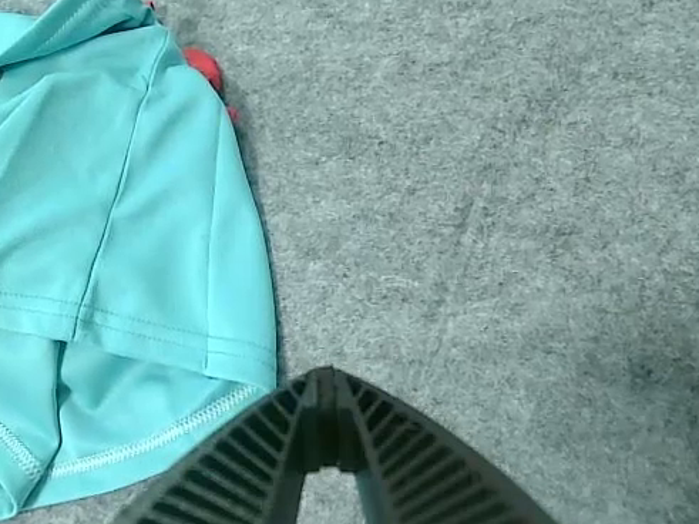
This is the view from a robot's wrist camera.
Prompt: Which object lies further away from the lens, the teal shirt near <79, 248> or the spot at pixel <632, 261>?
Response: the teal shirt near <79, 248>

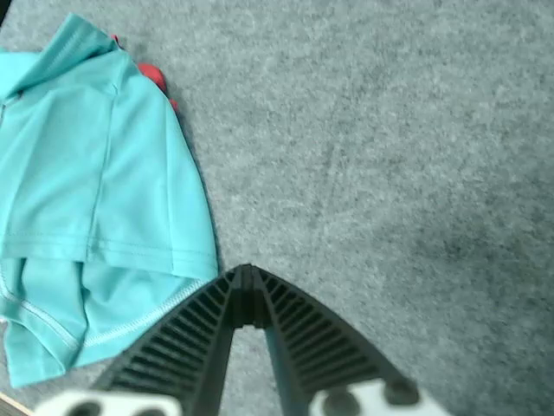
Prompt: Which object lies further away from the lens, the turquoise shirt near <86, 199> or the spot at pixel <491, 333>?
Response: the turquoise shirt near <86, 199>

